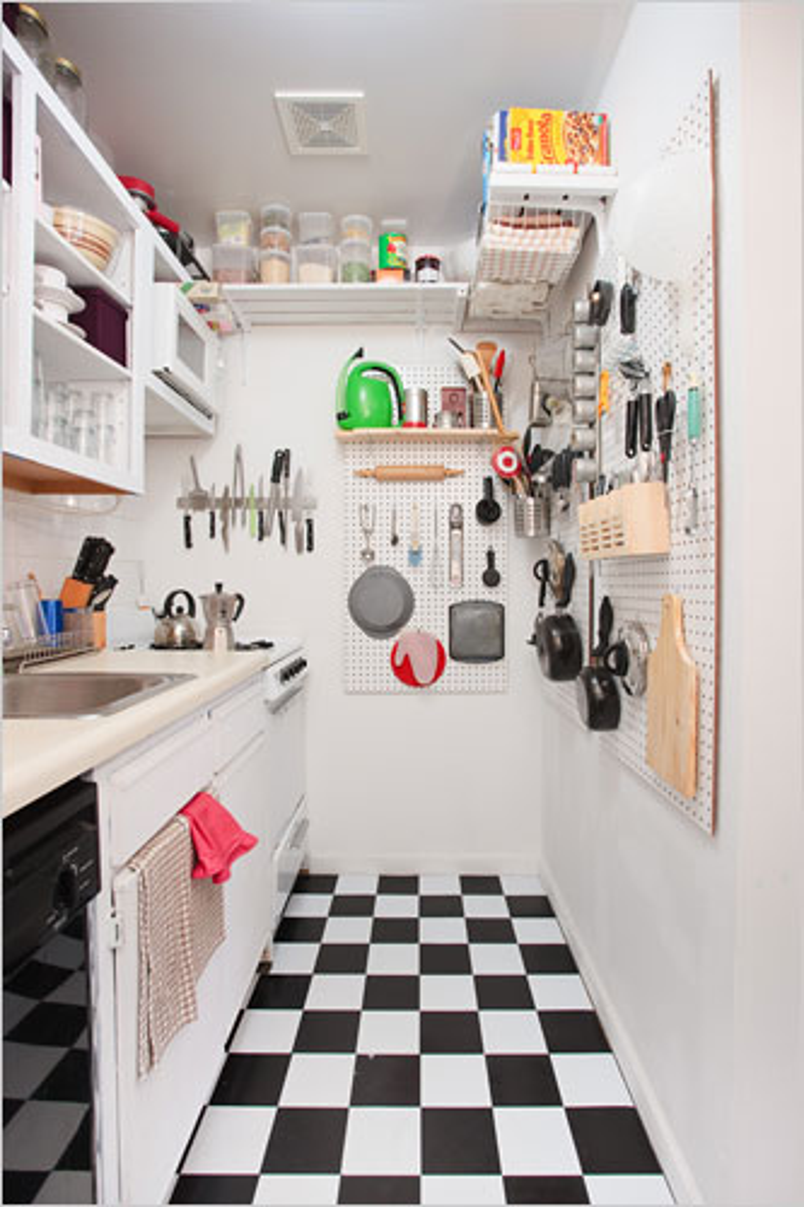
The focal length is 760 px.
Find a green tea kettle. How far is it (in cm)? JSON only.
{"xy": [370, 394], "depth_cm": 241.8}
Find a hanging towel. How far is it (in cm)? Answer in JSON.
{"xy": [165, 940], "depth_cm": 125.2}
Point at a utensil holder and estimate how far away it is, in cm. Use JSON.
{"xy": [626, 522], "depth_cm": 147.2}
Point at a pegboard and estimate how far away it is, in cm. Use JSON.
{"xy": [684, 471], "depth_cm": 137.9}
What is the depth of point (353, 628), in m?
2.578
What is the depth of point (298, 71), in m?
1.811
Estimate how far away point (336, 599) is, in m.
2.595
